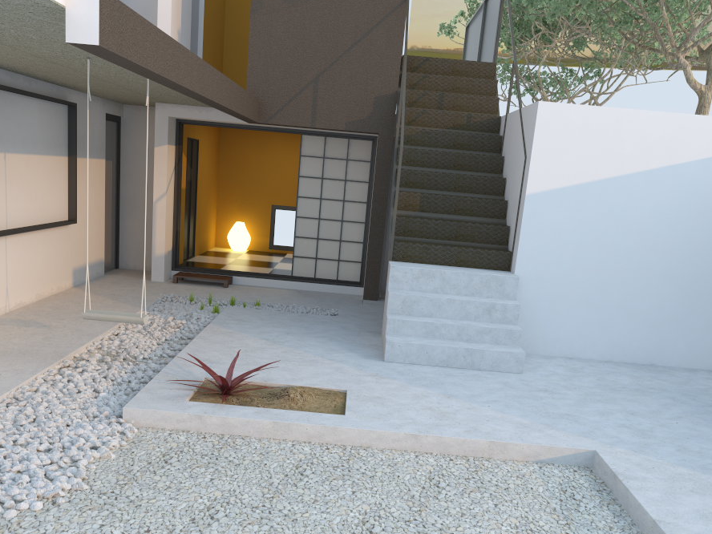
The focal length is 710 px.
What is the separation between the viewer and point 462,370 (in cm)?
578

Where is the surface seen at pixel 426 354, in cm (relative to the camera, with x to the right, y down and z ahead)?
(58, 73, 584)

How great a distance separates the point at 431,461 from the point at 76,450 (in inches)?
78.8

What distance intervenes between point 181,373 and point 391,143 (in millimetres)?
4425

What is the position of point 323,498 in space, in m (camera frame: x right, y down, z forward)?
(-0.16, 1.17, 3.49)

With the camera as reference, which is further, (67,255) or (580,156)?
(67,255)

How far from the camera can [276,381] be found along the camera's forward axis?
503 centimetres

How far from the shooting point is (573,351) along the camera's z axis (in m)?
6.60

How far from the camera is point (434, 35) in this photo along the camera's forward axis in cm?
2020

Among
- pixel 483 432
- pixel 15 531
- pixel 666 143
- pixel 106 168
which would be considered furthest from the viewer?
pixel 106 168

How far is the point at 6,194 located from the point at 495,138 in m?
4.90

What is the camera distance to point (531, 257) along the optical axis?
649cm

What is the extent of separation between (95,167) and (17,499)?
620 centimetres

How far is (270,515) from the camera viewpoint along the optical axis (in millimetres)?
3265

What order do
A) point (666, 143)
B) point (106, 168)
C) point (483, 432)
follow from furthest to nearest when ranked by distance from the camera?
1. point (106, 168)
2. point (666, 143)
3. point (483, 432)

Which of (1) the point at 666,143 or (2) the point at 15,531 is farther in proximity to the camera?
(1) the point at 666,143

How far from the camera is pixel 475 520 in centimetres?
340

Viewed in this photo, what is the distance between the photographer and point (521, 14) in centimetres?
1481

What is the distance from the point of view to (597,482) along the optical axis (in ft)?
13.2

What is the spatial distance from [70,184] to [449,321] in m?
4.52

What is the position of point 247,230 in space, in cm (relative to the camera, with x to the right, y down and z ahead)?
(-182, -60, 1193)

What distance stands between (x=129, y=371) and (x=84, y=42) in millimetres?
2632

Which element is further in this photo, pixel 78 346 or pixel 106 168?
pixel 106 168
